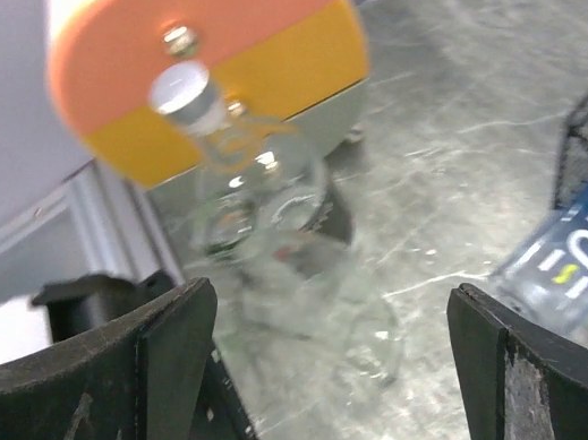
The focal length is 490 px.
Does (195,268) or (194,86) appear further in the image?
(195,268)

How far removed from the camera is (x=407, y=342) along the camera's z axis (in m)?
0.400

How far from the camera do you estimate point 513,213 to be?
0.411 meters

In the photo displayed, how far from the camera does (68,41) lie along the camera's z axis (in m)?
0.321

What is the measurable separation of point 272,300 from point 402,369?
0.137 meters

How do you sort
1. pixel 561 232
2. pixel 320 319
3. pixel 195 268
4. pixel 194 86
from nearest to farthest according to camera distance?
pixel 194 86
pixel 561 232
pixel 320 319
pixel 195 268

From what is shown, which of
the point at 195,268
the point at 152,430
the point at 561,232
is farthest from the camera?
the point at 195,268

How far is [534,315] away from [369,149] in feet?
0.796

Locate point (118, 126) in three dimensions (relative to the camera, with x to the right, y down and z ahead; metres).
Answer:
(-0.128, -0.069, 0.379)

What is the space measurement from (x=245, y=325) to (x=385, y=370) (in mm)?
139

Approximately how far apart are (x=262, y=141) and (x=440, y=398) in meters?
0.238

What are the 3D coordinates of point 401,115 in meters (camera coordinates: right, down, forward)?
(0.111, -0.107, 0.497)

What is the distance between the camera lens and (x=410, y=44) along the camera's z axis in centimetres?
53.2

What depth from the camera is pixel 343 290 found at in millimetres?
440

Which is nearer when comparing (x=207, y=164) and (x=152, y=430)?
(x=152, y=430)

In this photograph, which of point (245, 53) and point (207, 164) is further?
point (245, 53)

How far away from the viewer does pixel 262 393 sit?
0.429m

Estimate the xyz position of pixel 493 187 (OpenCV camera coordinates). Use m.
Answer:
(0.181, -0.030, 0.428)

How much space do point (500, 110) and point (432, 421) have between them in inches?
11.56

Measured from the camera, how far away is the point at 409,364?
1.284 feet

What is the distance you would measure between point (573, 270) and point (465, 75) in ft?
0.857

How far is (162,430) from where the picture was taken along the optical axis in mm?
113

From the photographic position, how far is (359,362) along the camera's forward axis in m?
0.408
